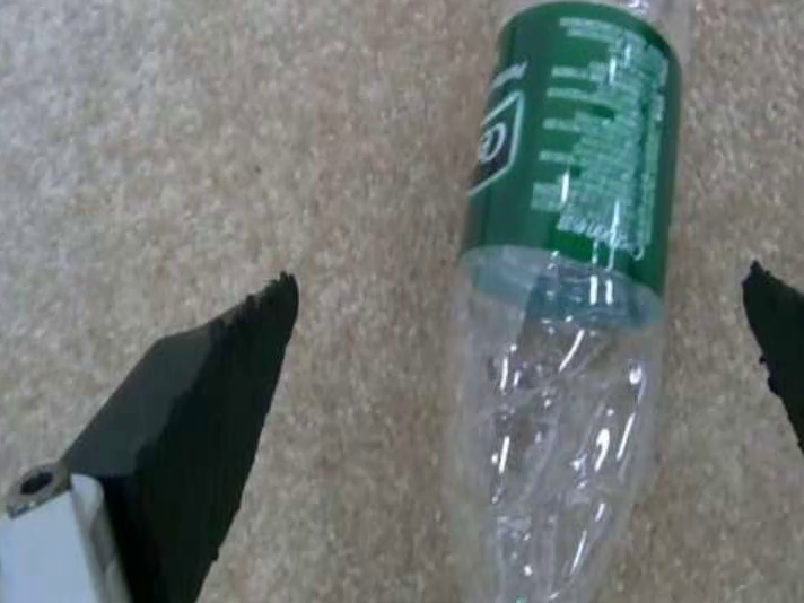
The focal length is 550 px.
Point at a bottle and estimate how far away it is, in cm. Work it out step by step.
Location: (556, 339)
Opposite edges: (455, 274), (661, 290)
Size in the image = √((661 - 455)² + (290 - 274)²) = 207 px
Actual size ≈ 5.7 cm
Depth = focal length × actual size / size in the image = 550 × 5.7 / 207 = 15.1 cm
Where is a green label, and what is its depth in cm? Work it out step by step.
Location: (578, 139)
Opposite edges: (481, 124), (676, 157)
Size in the image = √((676 - 481)² + (157 - 124)²) = 198 px
Actual size ≈ 5.6 cm
Depth = focal length × actual size / size in the image = 550 × 5.6 / 198 = 15.6 cm
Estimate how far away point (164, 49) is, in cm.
25.9
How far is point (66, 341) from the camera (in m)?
0.229
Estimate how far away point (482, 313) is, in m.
0.152
